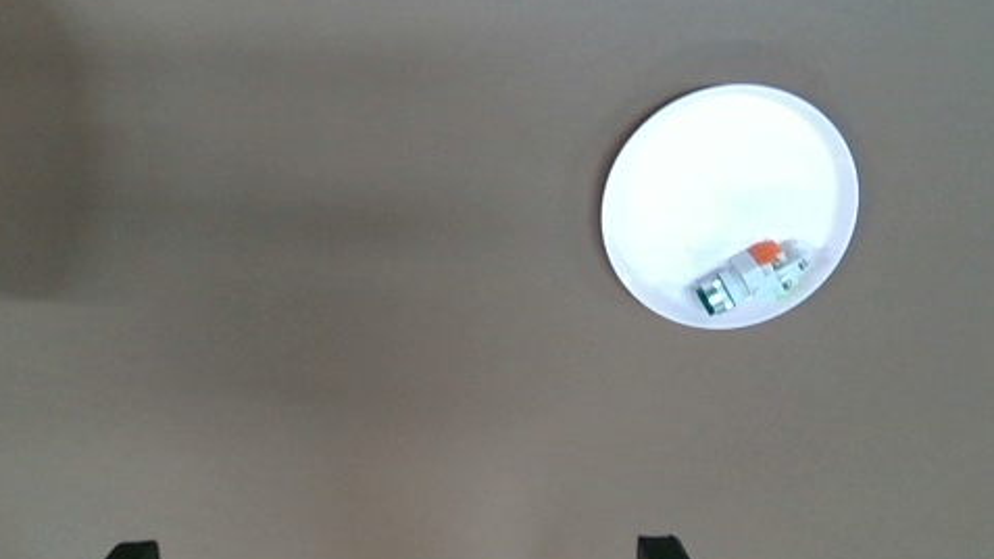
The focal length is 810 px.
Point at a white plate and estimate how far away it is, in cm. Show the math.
Position in the image: (736, 163)
Edge pixels: (603, 206), (857, 206)
Apparent size = 857 - 603 = 254 px
Real size ≈ 18.6 cm
Distance from the camera = focal length · real size / apparent size = 810 · 18.6 / 254 = 59.3 cm
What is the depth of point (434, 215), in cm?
62.0
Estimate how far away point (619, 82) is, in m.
0.580
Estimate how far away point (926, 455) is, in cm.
66.8
